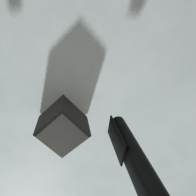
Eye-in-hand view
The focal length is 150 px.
**Question:** is the camera less than 20cm away from the surface at (127, 78)
Write 1 for yes and 0 for no.
**Answer:** 1

**Question:** Camera-to-cube near (62, 127) range?
**Answer:** 9.6cm.

**Question:** Work out how much farther the surface at (17, 193) lies from the camera than the surface at (26, 92) does.
**Answer:** 4.1cm.

**Question:** Please tell me the depth of the surface at (95, 133) as seen from the camera.
**Answer:** 13.7cm.

**Question:** Find the depth of the surface at (89, 48).
**Answer:** 10.6cm.

**Question:** Compare the depth of the surface at (115, 186) and the surface at (183, 61); which is closer to the camera?
**Answer:** The surface at (183, 61).

